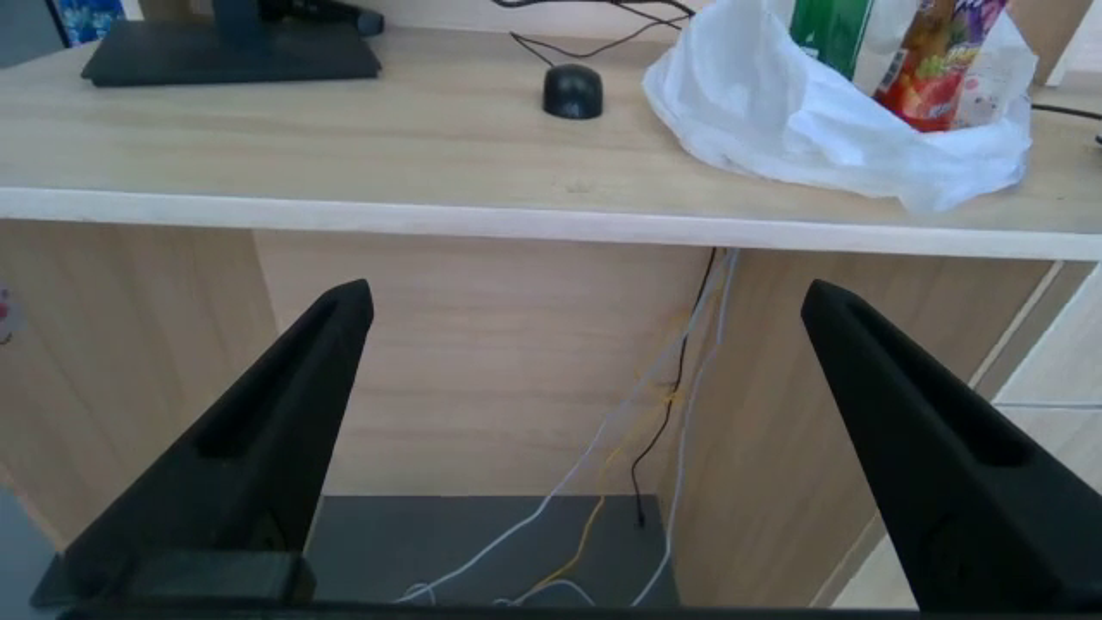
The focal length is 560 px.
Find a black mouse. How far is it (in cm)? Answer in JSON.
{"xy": [572, 86], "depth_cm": 45.4}
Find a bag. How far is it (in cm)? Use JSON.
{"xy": [763, 112], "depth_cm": 34.9}
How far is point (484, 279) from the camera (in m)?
0.902
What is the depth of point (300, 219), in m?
0.309
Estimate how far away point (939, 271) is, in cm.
48.3
